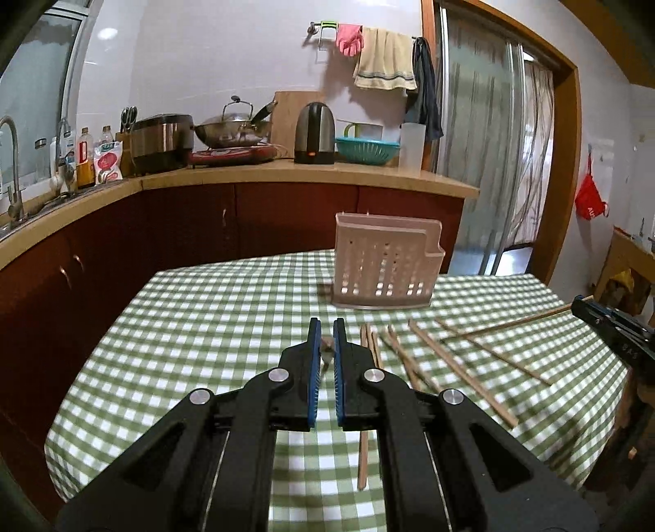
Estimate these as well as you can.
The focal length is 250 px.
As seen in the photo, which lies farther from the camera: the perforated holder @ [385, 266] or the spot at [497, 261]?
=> the spot at [497, 261]
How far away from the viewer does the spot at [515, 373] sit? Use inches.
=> approx. 10.8 inches
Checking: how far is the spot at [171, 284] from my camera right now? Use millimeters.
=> approx. 447 millimeters
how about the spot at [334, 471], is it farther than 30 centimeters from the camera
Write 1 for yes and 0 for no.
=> 0
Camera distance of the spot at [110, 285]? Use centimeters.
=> approx. 53.3 centimeters
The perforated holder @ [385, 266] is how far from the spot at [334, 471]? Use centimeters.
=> approx. 29.5 centimeters
